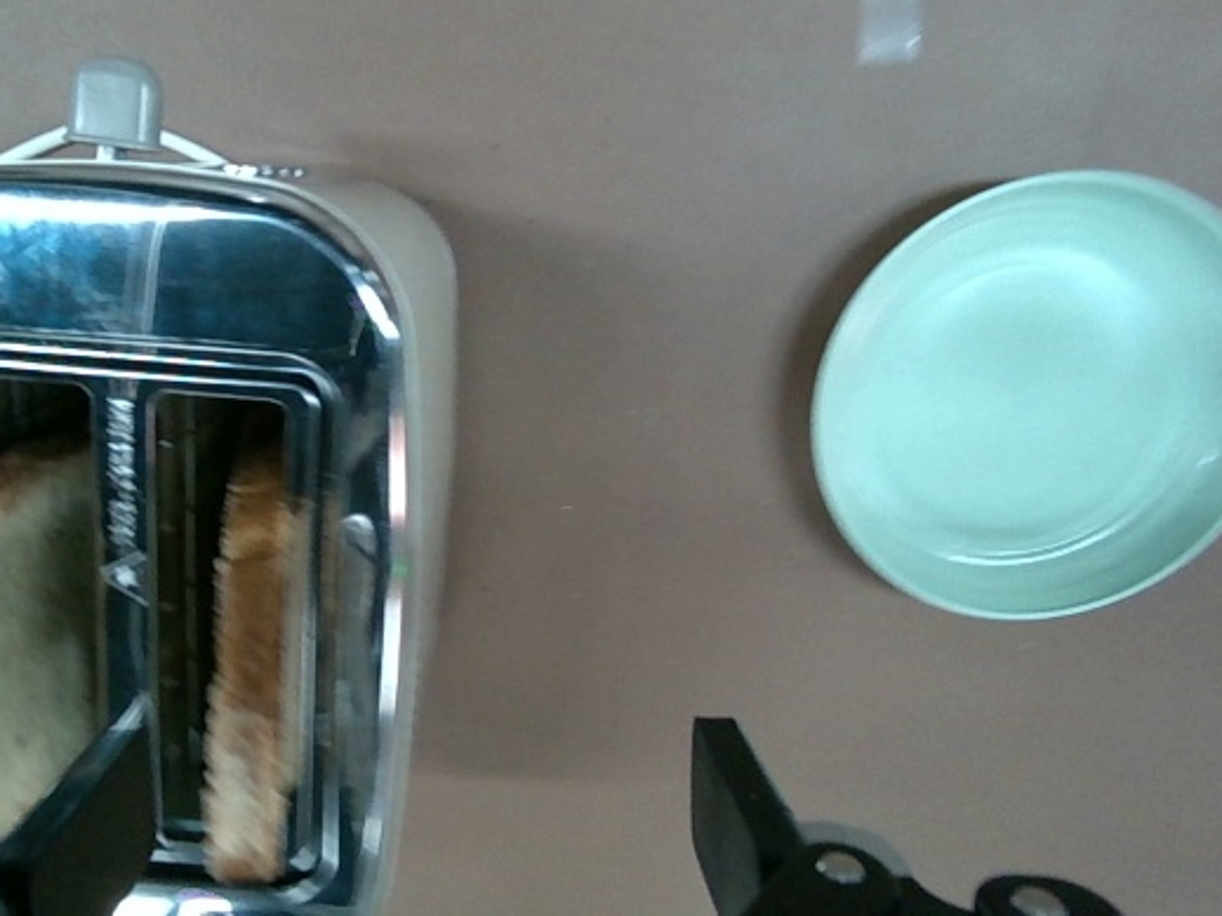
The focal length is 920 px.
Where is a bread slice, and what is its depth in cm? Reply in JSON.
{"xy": [255, 684], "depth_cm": 22.0}
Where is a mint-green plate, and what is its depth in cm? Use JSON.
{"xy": [1025, 389], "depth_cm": 40.4}
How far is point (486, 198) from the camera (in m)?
0.397
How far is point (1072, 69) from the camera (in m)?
0.380
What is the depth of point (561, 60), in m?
0.384
